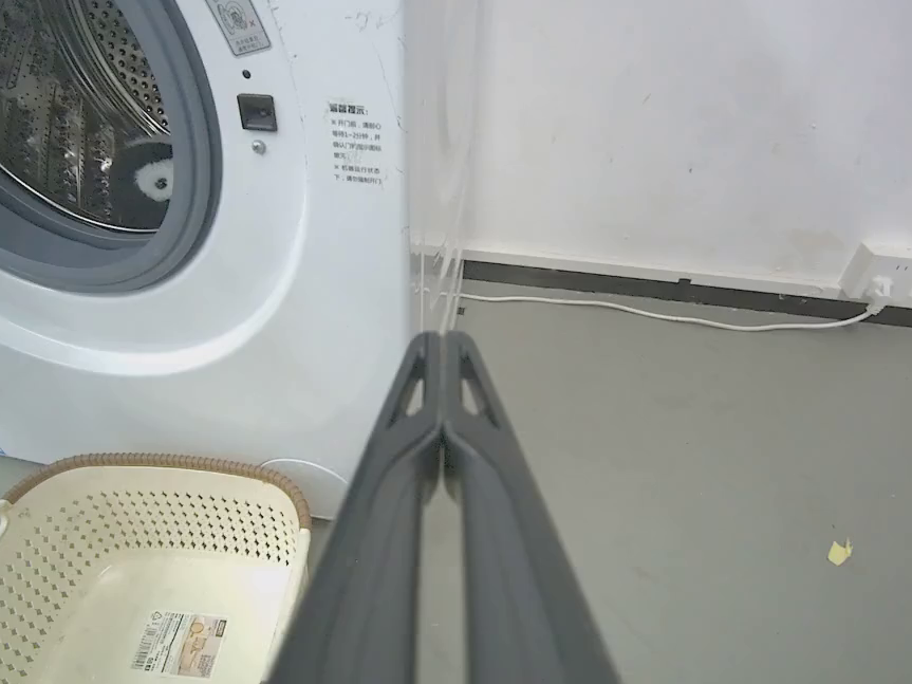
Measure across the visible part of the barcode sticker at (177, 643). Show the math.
Physical size ≈ 8.2 cm
Edge pixels: (140, 639), (219, 649)
Apparent size = √((219 − 140)² + (649 − 639)²) = 80 px
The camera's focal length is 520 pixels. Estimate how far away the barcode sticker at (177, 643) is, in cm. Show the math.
Depth = focal length × physical size ÷ apparent size = 520 × 8.2 ÷ 80 = 53.3 cm
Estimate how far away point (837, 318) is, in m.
0.887
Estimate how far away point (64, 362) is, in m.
0.490
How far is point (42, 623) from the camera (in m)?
0.495
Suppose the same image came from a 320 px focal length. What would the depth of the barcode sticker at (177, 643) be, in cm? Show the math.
Depth = focal length × physical size ÷ apparent size = 320 × 8.2 ÷ 80 = 32.8 cm
